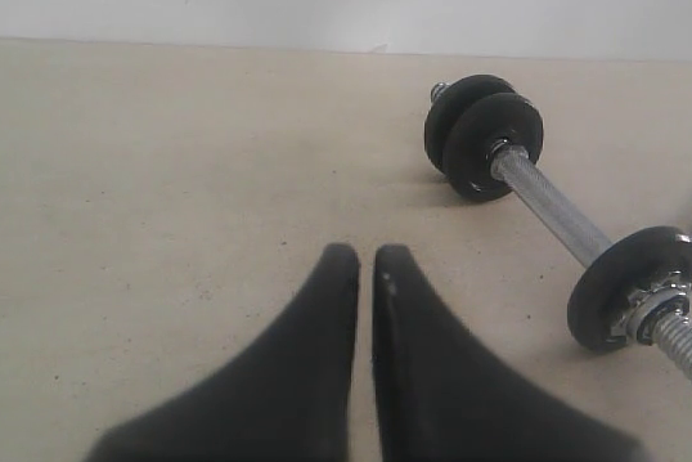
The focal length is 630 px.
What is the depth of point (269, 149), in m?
0.522
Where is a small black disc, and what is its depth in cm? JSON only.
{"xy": [652, 251], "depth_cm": 36.4}
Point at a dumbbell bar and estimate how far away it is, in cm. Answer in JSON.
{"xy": [484, 129], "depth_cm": 47.8}
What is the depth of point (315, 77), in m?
0.662
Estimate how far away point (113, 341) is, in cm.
33.4
